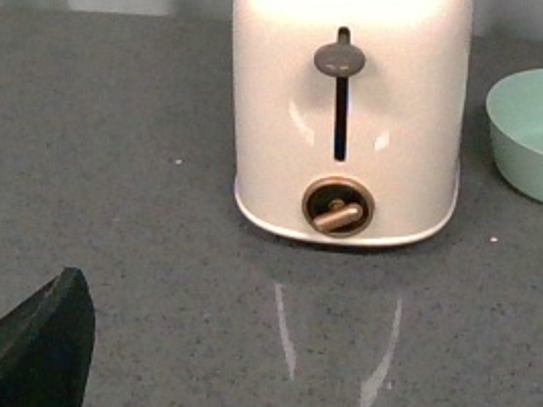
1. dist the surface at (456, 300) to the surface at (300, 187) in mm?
106 mm
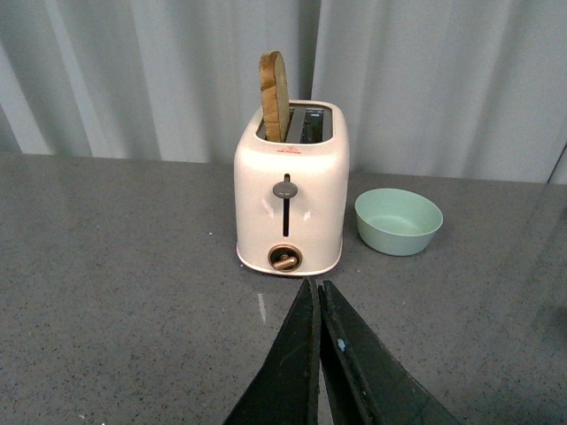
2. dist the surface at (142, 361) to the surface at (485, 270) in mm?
425 mm
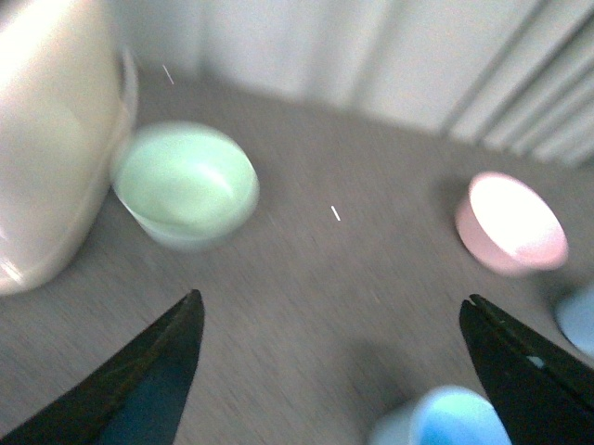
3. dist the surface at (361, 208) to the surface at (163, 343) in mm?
366 mm
